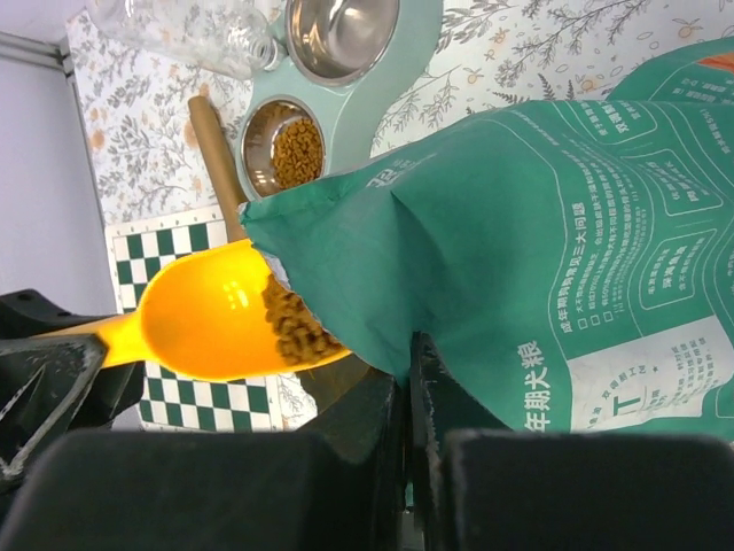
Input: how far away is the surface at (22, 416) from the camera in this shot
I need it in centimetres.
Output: That's 25.8 cm.
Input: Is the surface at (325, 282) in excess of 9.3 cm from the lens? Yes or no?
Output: yes
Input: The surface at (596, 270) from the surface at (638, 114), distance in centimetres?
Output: 7.1 cm
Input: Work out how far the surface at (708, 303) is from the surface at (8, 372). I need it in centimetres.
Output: I get 31.3 cm.
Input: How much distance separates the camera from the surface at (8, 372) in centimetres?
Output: Estimated at 25.8 cm.
